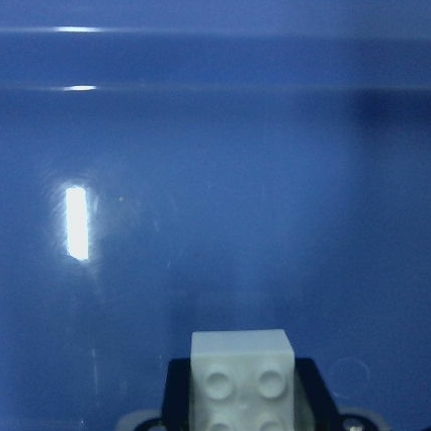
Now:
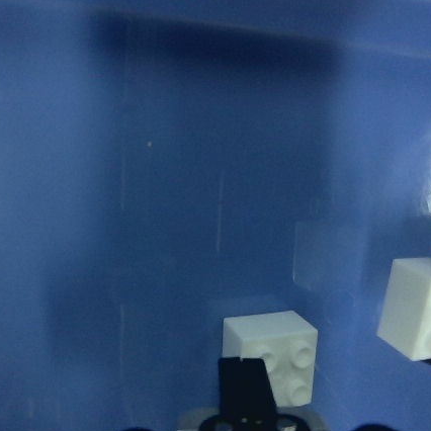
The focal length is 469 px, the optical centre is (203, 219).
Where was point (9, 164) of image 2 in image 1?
[3, 217]
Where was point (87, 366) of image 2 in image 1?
[71, 406]
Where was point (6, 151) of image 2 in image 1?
[0, 206]
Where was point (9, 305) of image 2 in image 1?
[3, 340]
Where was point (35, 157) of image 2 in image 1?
[24, 211]
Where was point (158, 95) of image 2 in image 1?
[130, 153]
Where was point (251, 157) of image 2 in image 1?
[229, 210]
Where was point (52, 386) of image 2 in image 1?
[40, 421]
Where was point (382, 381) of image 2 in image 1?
out of view
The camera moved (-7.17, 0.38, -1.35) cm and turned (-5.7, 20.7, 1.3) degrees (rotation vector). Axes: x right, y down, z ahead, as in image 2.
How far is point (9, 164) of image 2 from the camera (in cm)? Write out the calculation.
In image 1: (3, 217)
Lens distortion: small
Corrected for the turn = (3, 217) rotated by (5.7, -20.7, -1.3) degrees = (-250, 171)
Disparity in x = -250 − 9 = -259 px
Pixels from centre = -250 − 203 = -453 px
Depth = (focal length × move right − pixels from centre × move ahead) / disparity = (469 × (-7.17) − (-453) × (-1.35)) / (-259) = (-3362.73 − 611.55) / (-259) = -3974.28 / (-259) = 15.3 cm
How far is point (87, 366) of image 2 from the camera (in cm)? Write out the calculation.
In image 1: (71, 406)
Lens distortion: small
Corrected for the turn = (71, 406) rotated by (5.7, -20.7, -1.3) degrees = (-128, 388)
Disparity in x = -128 − 87 = -215 px
Pixels from centre = -128 − 203 = -331 px
Depth = (focal length × move right − pixels from centre × move ahead) / disparity = (469 × (-7.17) − (-331) × (-1.35)) / (-215) = (-3362.73 − 446.85) / (-215) = -3809.58 / (-215) = 17.7 cm
